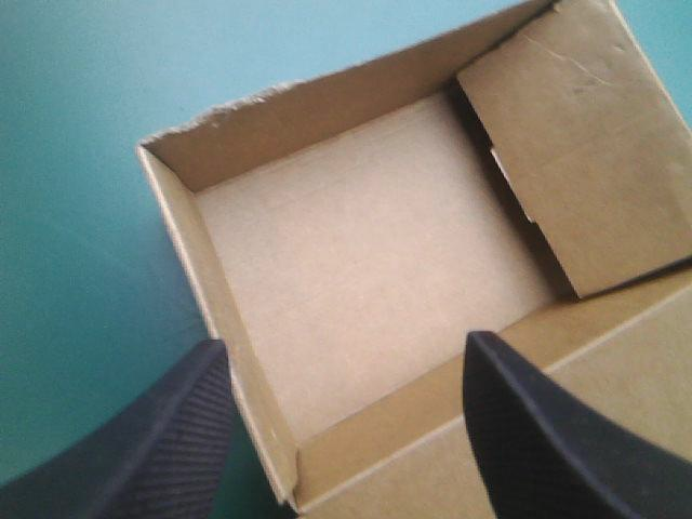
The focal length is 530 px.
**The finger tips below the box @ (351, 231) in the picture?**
yes

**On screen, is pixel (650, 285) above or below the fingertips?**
above

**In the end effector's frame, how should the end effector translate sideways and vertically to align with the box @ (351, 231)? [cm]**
right 0.8 centimeters and down 5.6 centimeters

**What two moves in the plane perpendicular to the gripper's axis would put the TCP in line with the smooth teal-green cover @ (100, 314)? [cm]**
left 14.6 centimeters and down 9.0 centimeters

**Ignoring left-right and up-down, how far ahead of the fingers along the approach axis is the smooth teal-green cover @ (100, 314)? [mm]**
approx. 188 millimeters

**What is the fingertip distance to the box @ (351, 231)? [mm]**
approx. 245 millimeters

